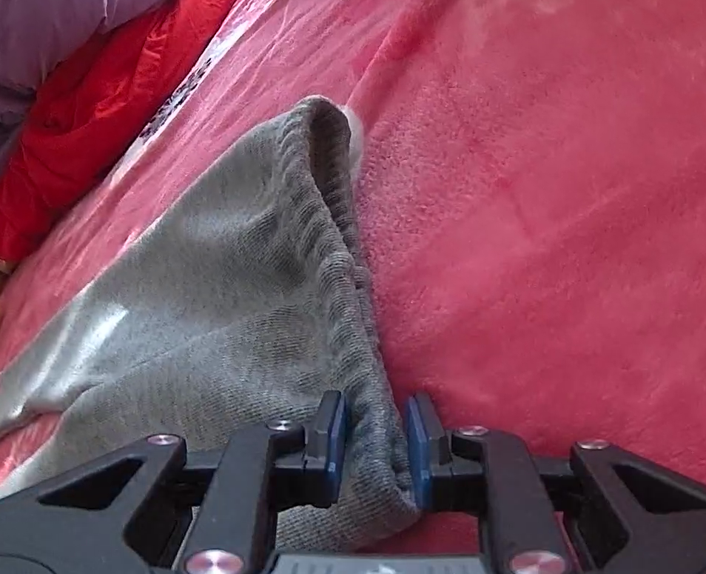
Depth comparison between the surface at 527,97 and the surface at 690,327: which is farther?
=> the surface at 527,97
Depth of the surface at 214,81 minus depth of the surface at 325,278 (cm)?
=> 31.1 centimetres
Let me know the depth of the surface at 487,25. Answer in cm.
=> 23.2 centimetres
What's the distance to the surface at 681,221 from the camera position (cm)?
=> 12.9 centimetres
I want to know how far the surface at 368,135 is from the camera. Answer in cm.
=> 25.1 centimetres
